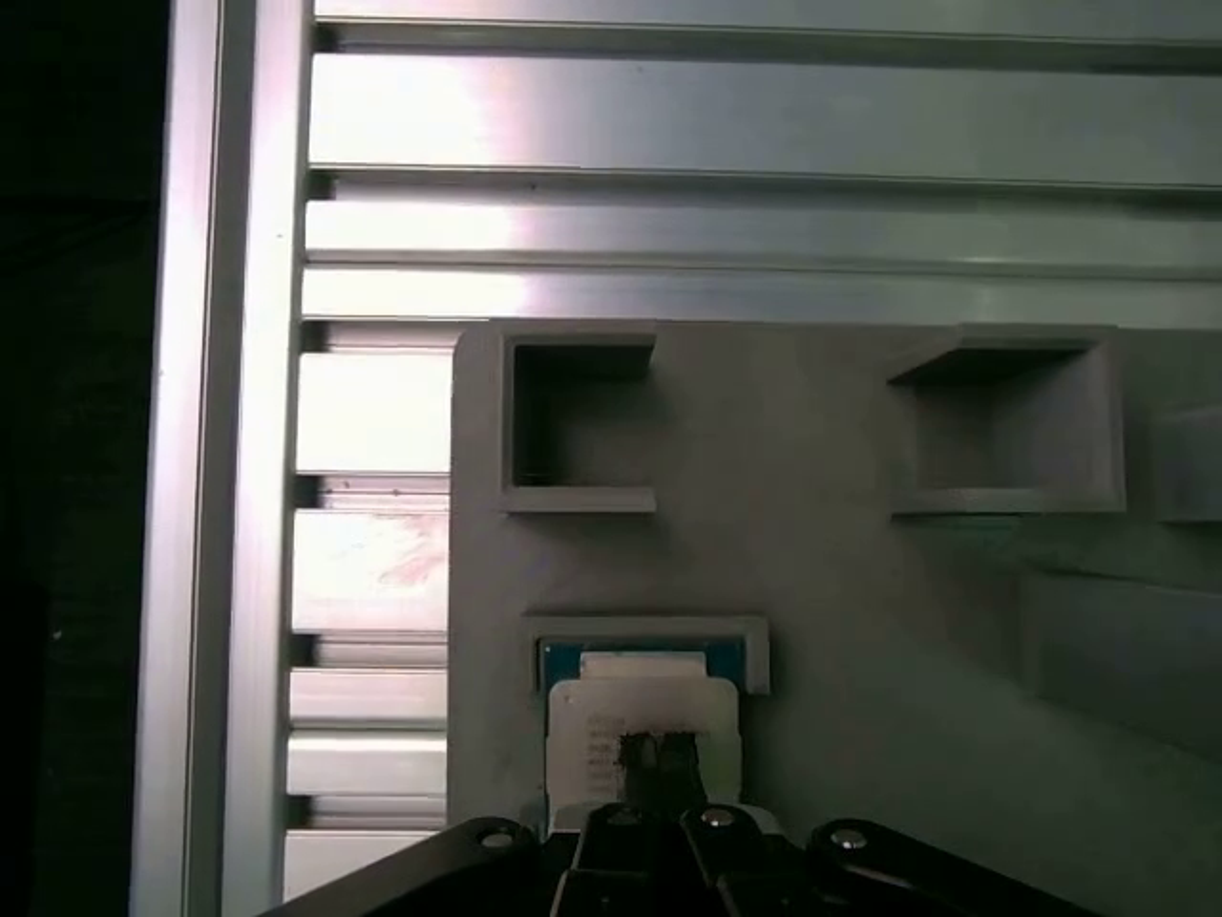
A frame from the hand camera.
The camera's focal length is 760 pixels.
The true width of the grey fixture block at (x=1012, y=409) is 1.9 inches.
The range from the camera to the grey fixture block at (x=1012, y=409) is 6.9 inches.
